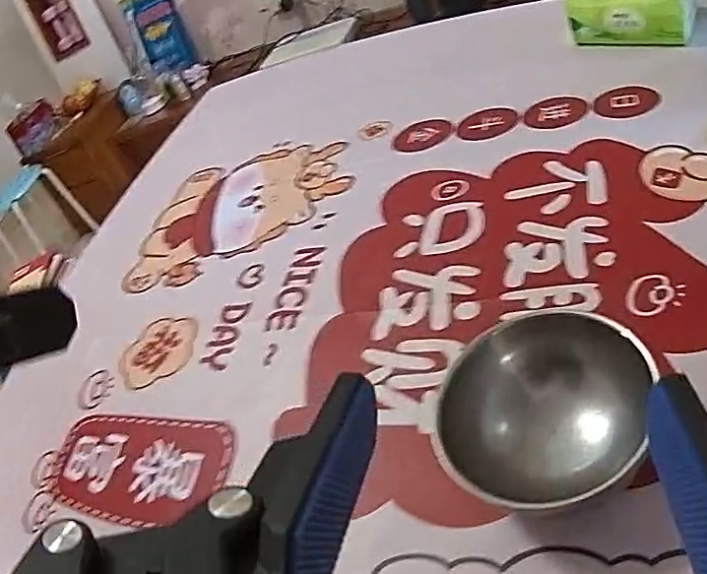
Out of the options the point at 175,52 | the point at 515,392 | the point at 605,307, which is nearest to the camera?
the point at 515,392

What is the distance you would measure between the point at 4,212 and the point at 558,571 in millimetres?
2508

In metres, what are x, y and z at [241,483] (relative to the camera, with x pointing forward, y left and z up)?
(0.387, 0.080, -0.131)

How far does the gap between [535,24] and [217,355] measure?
1.755 ft

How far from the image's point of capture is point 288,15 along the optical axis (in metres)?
2.129

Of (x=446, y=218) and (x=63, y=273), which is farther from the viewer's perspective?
(x=63, y=273)

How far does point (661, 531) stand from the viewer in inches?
9.75

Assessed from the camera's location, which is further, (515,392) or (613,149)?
(613,149)

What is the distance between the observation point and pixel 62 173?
7.865 ft

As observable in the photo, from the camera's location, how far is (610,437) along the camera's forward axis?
258 millimetres

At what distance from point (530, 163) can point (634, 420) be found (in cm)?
28.7

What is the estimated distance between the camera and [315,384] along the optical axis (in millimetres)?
418

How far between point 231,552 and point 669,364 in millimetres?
298

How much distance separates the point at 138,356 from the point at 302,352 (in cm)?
18.8

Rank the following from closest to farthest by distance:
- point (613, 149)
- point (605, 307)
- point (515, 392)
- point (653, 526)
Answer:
1. point (653, 526)
2. point (515, 392)
3. point (605, 307)
4. point (613, 149)

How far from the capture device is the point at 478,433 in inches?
11.49

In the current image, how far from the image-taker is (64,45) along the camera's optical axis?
2.444 metres

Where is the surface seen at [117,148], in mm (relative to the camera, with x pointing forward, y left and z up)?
(2388, 1030, 547)

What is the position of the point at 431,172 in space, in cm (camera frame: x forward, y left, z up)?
(53.1, -6.9, 10.2)

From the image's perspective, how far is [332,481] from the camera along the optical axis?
9.9cm

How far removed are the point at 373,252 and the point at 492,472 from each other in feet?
0.814

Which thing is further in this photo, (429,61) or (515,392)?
(429,61)

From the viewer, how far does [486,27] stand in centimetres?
71.4
